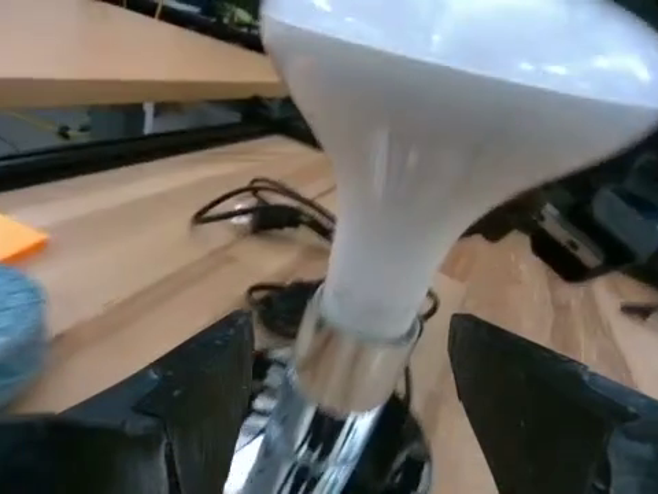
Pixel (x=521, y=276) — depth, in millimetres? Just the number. 522
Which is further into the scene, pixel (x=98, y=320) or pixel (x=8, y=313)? pixel (x=98, y=320)
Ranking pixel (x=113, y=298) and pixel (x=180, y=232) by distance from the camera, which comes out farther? pixel (x=180, y=232)
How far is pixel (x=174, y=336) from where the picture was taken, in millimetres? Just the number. 238
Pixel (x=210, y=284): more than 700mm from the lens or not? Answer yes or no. No.
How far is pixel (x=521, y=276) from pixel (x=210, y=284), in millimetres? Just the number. 374
